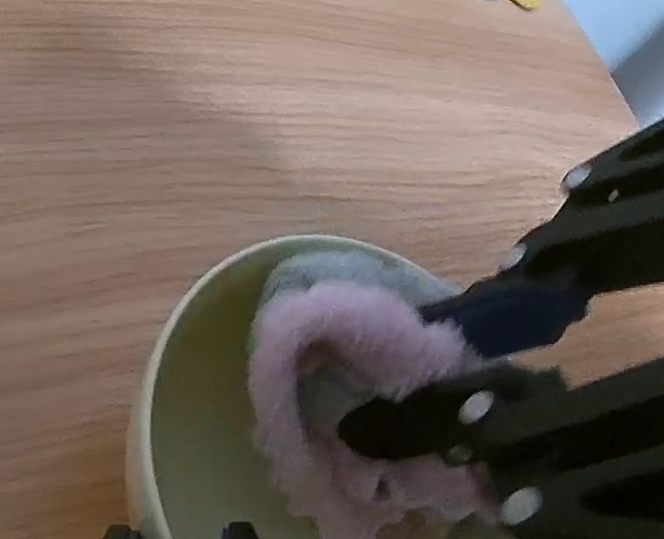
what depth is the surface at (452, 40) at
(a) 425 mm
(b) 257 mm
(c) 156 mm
a

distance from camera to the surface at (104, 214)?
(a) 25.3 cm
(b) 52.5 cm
a

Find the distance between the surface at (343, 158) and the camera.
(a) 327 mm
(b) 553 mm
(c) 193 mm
a

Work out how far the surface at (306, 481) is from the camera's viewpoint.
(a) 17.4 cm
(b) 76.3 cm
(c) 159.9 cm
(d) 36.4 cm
a

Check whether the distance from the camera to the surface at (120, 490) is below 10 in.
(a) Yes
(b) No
a

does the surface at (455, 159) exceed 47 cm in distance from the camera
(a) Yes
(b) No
b

